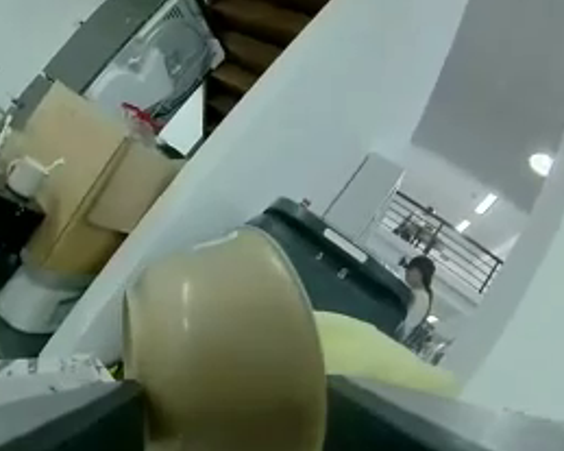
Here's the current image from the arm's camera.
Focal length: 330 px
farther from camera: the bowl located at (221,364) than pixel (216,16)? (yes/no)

No

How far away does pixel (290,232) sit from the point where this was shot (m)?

It's 0.949 meters away.

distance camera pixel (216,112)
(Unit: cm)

That's 272.5 centimeters.

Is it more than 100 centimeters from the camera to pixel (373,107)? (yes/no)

Yes

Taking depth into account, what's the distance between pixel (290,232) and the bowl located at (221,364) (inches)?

Around 34.1 inches.

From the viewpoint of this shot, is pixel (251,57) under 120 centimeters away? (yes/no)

No

